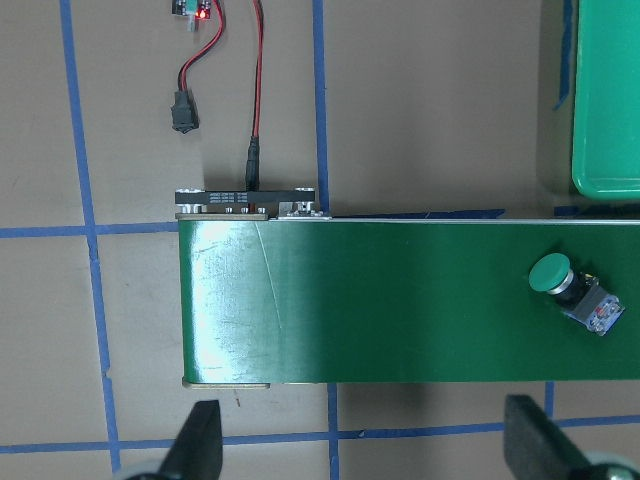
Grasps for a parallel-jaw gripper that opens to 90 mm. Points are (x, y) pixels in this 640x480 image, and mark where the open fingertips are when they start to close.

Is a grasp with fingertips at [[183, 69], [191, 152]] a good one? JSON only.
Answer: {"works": true}

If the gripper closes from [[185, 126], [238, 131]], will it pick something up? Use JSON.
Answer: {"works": false, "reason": "finger_hits_object"}

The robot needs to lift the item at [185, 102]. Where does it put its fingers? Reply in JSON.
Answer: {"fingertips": [[164, 114], [205, 109]]}

